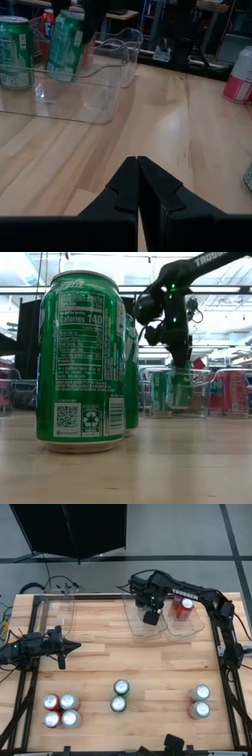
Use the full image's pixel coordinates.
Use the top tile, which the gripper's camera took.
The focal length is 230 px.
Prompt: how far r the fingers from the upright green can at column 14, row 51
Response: Around 367 millimeters.

